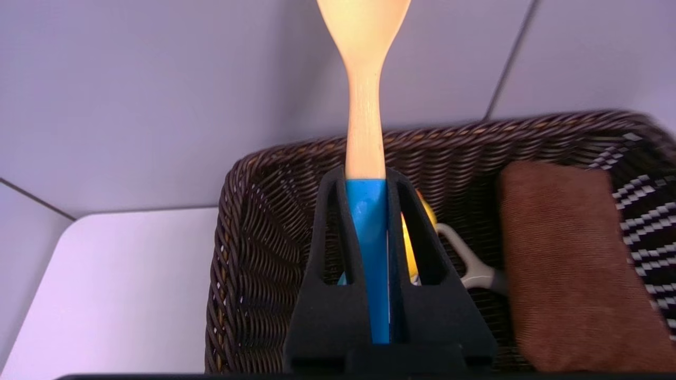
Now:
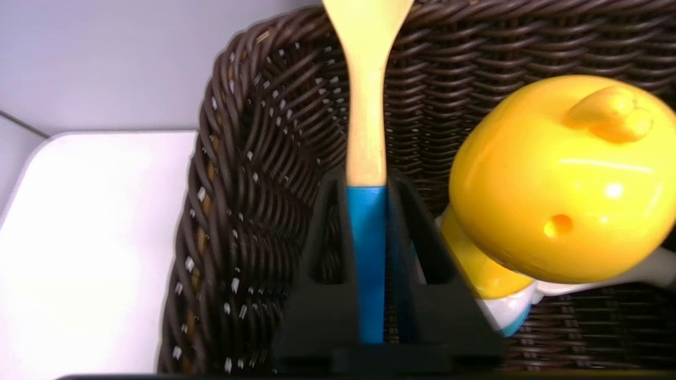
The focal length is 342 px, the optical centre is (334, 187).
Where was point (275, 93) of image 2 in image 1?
[258, 190]
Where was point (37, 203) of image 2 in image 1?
[67, 270]
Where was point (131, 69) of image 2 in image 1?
[156, 172]
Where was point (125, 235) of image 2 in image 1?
[142, 288]
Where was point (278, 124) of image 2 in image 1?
[260, 208]
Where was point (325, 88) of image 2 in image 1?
[286, 185]
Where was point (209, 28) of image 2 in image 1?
[214, 150]
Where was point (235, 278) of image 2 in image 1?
[242, 294]
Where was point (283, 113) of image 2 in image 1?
[263, 201]
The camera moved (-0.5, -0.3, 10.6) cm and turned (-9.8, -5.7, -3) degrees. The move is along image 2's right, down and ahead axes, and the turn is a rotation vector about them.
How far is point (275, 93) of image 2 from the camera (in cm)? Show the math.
Same point in image 1: (258, 190)
Lens distortion: small
Without the rotation = (258, 190) rotated by (9.8, 5.7, 3) degrees = (294, 128)
Parallax in y = 128 - 93 = 35 px
Pixels from centre = 128 - 187 = -59 px
Depth = (focal length * move down - pixels from centre * move ahead) / parallax = (342 * (-0.3) - (-59) * 10.6) / 35 = (-102.6 - (-625.4)) / 35 = 522.8 / 35 = 14.9 cm
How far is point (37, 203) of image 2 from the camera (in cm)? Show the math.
Same point in image 1: (67, 270)
Lens distortion: small
Without the rotation = (67, 270) rotated by (9.8, 5.7, 3) degrees = (121, 195)
Parallax in x = 121 - 37 = 84 px
Pixels from centre = 121 - 334 = -213 px
Depth = (focal length * move right - pixels from centre * move ahead) / parallax = (342 * (-0.5) - (-213) * 10.6) / 84 = (-171 - (-2257.8)) / 84 = 2086.8 / 84 = 24.8 cm
